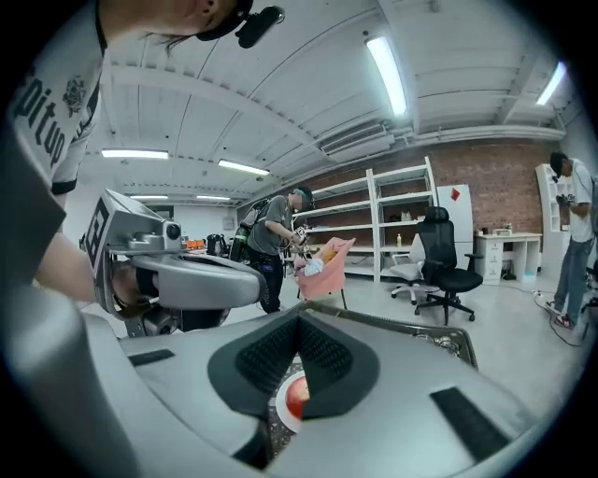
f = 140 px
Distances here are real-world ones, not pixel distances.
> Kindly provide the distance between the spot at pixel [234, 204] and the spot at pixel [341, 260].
4.63 m
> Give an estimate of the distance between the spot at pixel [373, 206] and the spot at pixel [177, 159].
3.59 m or so.
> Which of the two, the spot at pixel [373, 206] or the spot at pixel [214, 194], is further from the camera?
The spot at pixel [214, 194] is deeper.
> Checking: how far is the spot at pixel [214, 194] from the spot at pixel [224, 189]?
Close to 0.37 m.
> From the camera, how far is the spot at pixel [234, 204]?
The spot at pixel [234, 204] sits about 4.78 m away.
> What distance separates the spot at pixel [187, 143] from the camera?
Around 1.70 m.
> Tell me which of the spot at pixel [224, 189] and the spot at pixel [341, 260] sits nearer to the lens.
The nearer one is the spot at pixel [341, 260].
